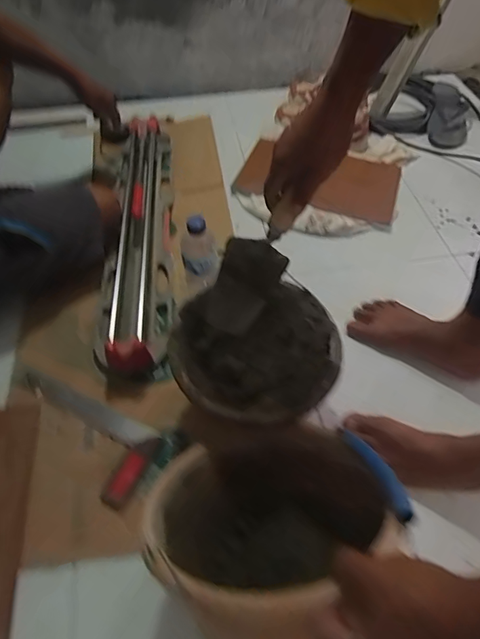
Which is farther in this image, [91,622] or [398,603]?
[91,622]

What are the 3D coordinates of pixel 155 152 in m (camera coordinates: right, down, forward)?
(-0.223, -0.443, 1.072)

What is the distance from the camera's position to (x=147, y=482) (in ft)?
2.221

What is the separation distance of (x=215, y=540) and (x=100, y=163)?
95.5cm

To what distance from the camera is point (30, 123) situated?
111.5cm

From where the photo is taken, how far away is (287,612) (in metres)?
0.357

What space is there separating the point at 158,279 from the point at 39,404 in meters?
0.327

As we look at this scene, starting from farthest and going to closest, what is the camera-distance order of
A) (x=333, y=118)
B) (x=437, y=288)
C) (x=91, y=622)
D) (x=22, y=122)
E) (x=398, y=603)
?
(x=22, y=122)
(x=437, y=288)
(x=91, y=622)
(x=333, y=118)
(x=398, y=603)

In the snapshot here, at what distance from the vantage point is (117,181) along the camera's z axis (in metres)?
1.062

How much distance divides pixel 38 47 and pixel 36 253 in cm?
63.2

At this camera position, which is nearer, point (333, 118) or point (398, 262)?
point (333, 118)

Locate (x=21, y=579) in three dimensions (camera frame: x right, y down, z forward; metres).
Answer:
(-0.301, 0.354, 0.596)

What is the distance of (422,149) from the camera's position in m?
1.170

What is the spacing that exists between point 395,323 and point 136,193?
621mm

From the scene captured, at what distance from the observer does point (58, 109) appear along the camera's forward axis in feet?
4.026

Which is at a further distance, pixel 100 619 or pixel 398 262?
pixel 398 262

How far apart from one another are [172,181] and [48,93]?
0.591 metres

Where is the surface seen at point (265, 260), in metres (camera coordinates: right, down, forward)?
(0.035, -0.085, 0.591)

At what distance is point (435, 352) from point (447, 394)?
21.4cm

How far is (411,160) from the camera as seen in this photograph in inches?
44.88

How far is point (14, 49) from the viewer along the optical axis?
2.917 feet

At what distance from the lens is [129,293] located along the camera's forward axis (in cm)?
83.9

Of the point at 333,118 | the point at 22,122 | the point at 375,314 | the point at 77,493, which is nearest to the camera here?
the point at 333,118
